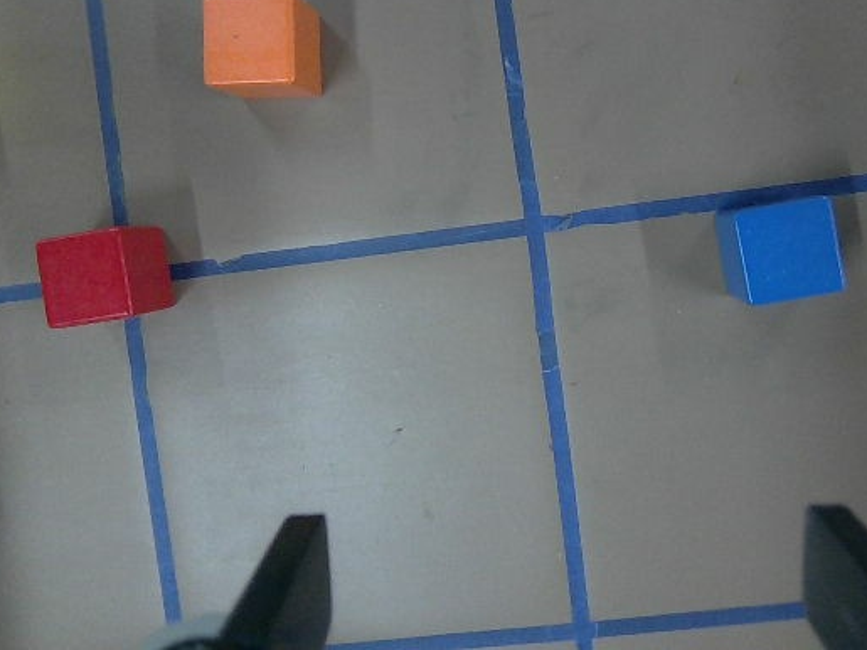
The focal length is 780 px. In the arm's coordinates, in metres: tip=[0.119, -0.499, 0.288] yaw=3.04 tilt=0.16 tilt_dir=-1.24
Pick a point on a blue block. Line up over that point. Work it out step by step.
Blue block: pixel (778, 246)
Going straight down, the gripper lands at: (560, 360)
Offset right in the image ≈ 0.111 m
Offset up in the image ≈ 0.062 m
Image right, in the arm's axes = (cos(yaw), sin(yaw)) = (cos(3.04), sin(3.04)) = (-0.995, 0.101)
Image up, in the arm's axes = (-sin(yaw), cos(yaw)) = (-0.101, -0.995)
Move = offset right × image right + offset up × image up = 0.111 × (-0.995, 0.101) + 0.062 × (-0.101, -0.995) = (-0.117, -0.050) m
Goal = tip + move = (0.119, -0.499) + (-0.117, -0.050) = (0.002, -0.549) m
Length of the move = √((-0.117)² + (-0.050)²) = 0.127 m
Lined up before the move (within 0.02 m)? 0.127 ≥ 0.02, so no
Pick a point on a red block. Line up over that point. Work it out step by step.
Red block: pixel (101, 275)
Going straight down, the gripper lands at: (560, 360)
Offset right in the image ≈ -0.245 m
Offset up in the image ≈ 0.054 m
Image right, in the arm's axes = (cos(yaw), sin(yaw)) = (cos(3.04), sin(3.04)) = (-0.995, 0.101)
Image up, in the arm's axes = (-sin(yaw), cos(yaw)) = (-0.101, -0.995)
Move = offset right × image right + offset up × image up = -0.245 × (-0.995, 0.101) + 0.054 × (-0.101, -0.995) = (0.238, -0.078) m
Goal = tip + move = (0.119, -0.499) + (0.238, -0.078) = (0.357, -0.577) m
Length of the move = √(0.238² + (-0.078)²) = 0.250 m
Lined up before the move (within 0.02 m)? 0.250 ≥ 0.02, so no
